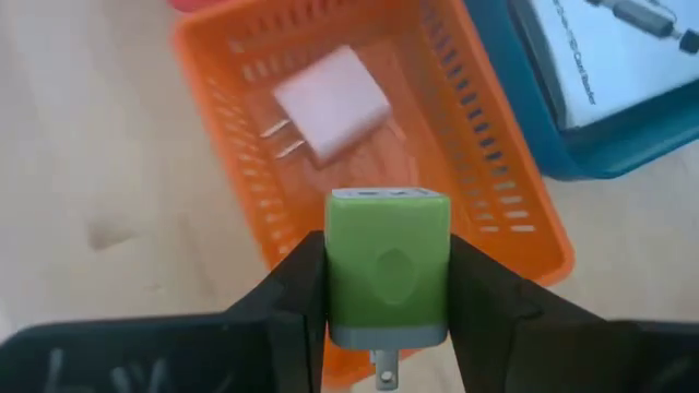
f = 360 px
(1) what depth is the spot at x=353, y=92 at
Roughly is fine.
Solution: 168 millimeters
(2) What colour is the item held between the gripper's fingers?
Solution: Green, with whitish-grey ends
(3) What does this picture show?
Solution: A black gripper holds a small block-shaped item with a metal prong above a table with plastic baskets on it.
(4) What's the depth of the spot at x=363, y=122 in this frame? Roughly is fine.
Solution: 170 millimeters
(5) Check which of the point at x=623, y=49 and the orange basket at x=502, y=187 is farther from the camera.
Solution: The point at x=623, y=49
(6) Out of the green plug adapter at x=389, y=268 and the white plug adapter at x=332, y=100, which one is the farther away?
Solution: The white plug adapter
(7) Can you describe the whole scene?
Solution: A black two-fingered gripper is holding a green block-shaped item with a metal prong over an orange plastic basket. Inside the basket is a white plug adapter with two metal prongs. A blue-teal container holding a white item with printing on it sits at the upper right, and the table is a pale colour.
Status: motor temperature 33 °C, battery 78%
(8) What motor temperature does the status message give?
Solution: The motor temperature is 33 °C.
